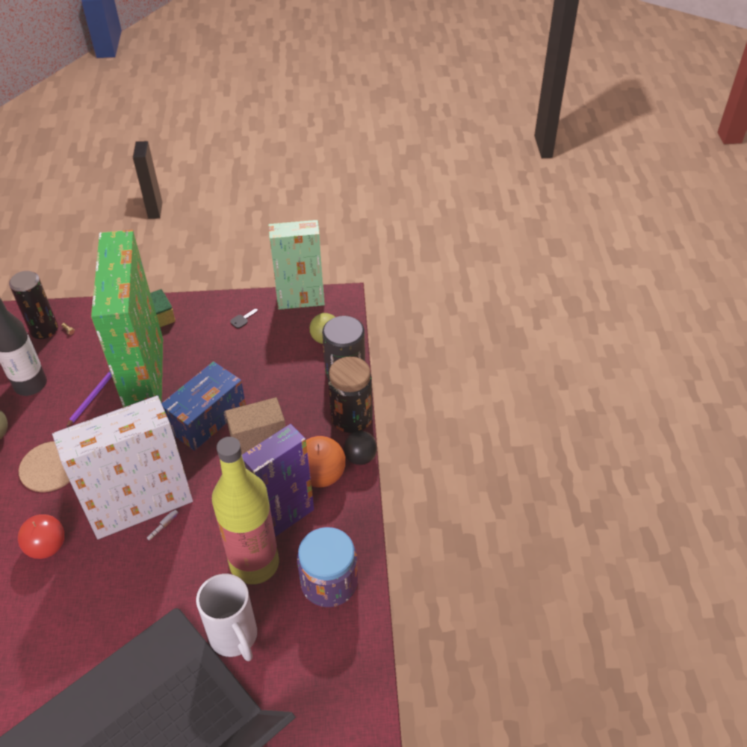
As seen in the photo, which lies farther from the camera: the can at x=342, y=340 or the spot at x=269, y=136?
That's the spot at x=269, y=136.
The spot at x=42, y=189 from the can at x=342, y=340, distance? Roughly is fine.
Estimated: 2.3m.
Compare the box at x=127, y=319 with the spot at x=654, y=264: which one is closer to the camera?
The box at x=127, y=319 is in front.
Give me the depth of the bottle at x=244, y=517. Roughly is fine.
Maybe 1.2m.
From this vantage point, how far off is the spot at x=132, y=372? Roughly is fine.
Looks like 1.5m.
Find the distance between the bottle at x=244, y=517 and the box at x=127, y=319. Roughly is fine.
My estimate is 0.4m.
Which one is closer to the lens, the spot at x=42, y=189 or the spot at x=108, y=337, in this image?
The spot at x=108, y=337, I think.
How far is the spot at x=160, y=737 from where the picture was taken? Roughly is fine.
Close to 1.2m.
